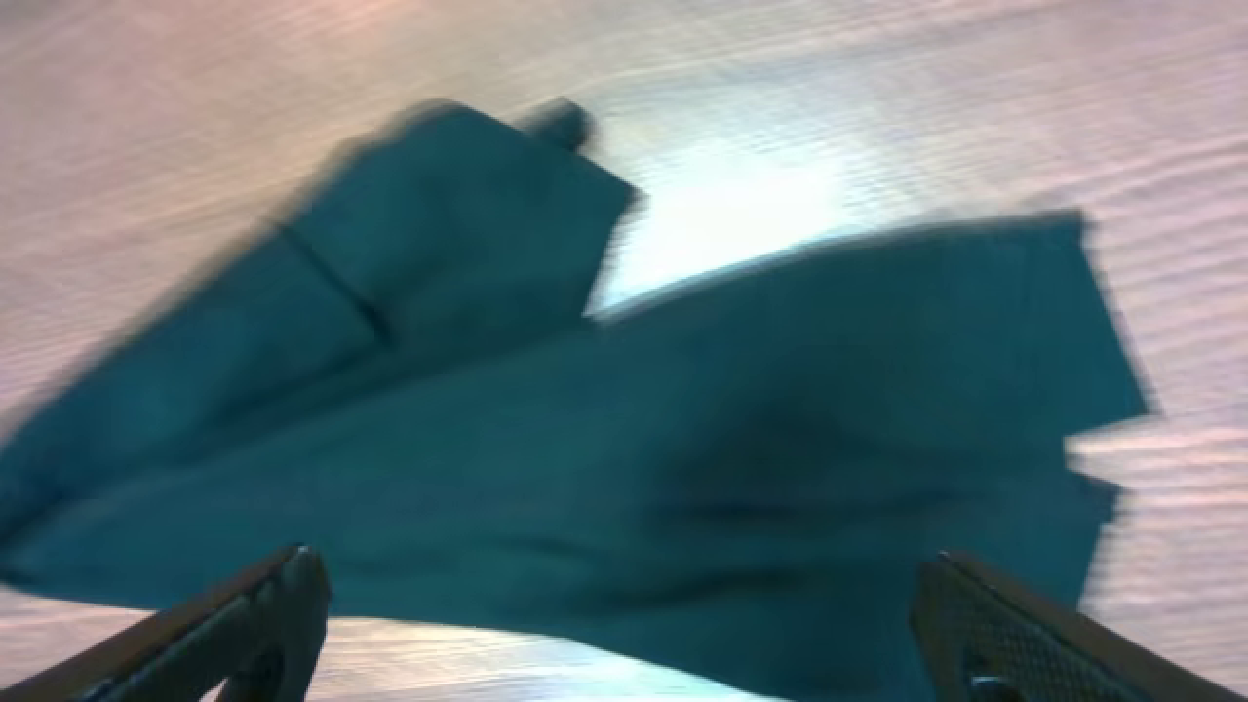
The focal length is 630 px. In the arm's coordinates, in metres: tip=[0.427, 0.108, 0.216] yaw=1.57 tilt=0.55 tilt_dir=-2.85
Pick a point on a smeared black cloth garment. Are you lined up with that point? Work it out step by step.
Smeared black cloth garment: at (665, 484)
Spot straight below the gripper: (699, 461)
Error right in the picture ≈ -0.017 m
Error up in the picture ≈ -0.012 m
Picture right, in the arm's axes = (cos(yaw), sin(yaw)) = (cos(1.57), sin(1.57)) = (0.001, 1.000)
Picture up, in the arm's axes = (-sin(yaw), cos(yaw)) = (-1.000, 0.001)
Move = error right × picture right + error up × picture up = -0.017 × (0.001, 1.000) + (-0.012) × (-1.000, 0.001) = (0.012, -0.017) m
Target = tip + move = (0.427, 0.108) + (0.012, -0.017) = (0.439, 0.091) m
Distance to move = √(0.012² + (-0.017)²) = 0.021 m
Lined up (within 0.02 m)? 0.021 ≥ 0.02, so no
